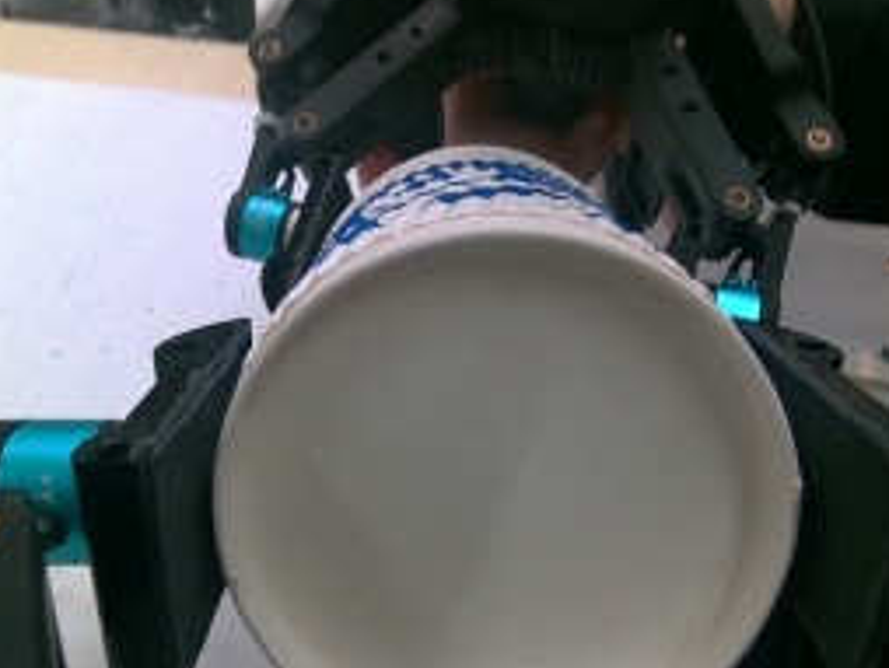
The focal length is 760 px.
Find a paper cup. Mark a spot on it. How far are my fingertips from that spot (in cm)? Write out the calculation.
Where the fingertips would meet: at (485, 413), depth ≈ 11.4 cm
Paper cup: at (509, 484), depth ≈ 7.7 cm
Ahead = object depth − fingertip depth = 7.7 − 11.4 = -3.7 cm
Right of the fingertips ≈ -0.1 cm
Down from the fingertips ≈ 0.5 cm
Straight-line distance = √(ahead² + right² + down²) = √((-3.7)² + (-0.1)² + 0.5²) = 3.7 cm
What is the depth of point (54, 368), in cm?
30.7
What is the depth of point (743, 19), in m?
0.159
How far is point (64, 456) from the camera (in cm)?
8.1
